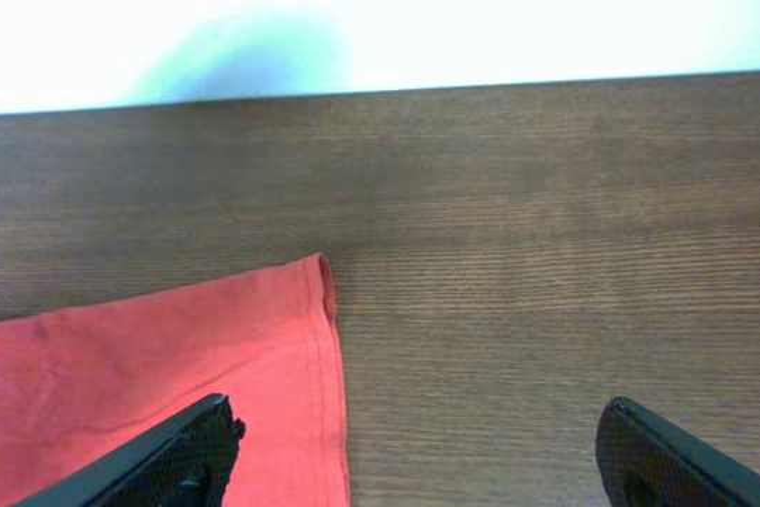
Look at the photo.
### Lateral offset, tool tip to the red garment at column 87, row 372, in millimeters? Use signs: + is right.
-186

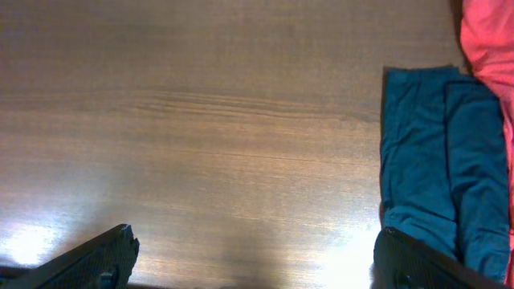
### Lateral offset, tool tip to the navy garment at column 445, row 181, in millimeters? Positive means right.
298

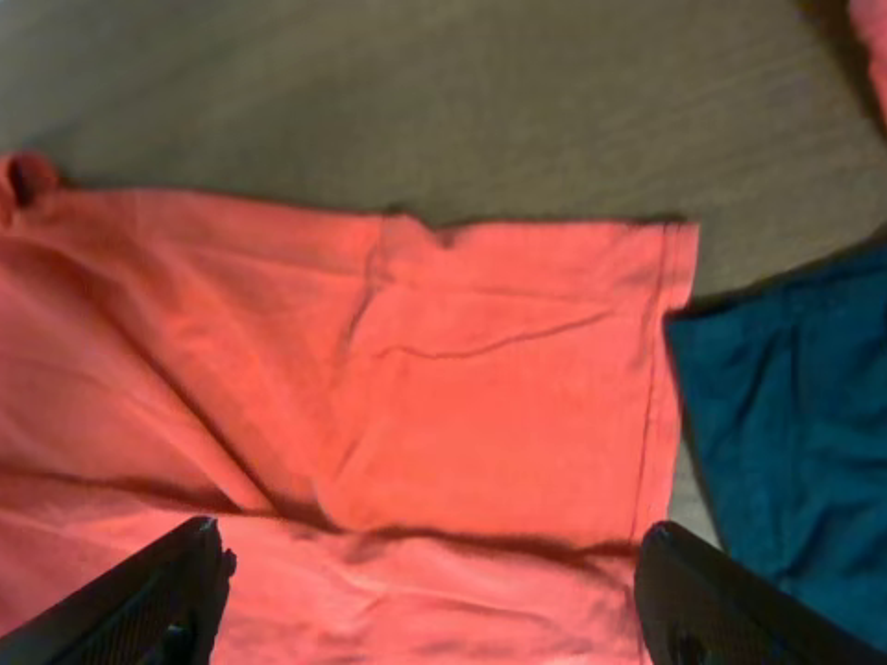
### Lateral offset, tool tip to the fabric at column 133, row 351, in millimeters? Count right as positive.
-186

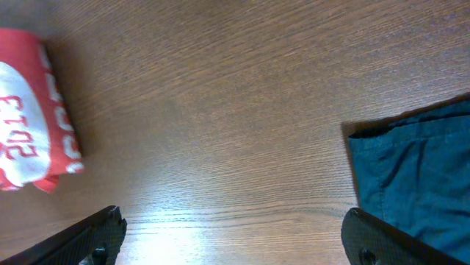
### Lateral offset, tool tip to the navy garment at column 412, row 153, in millimeters? Count right as positive.
150

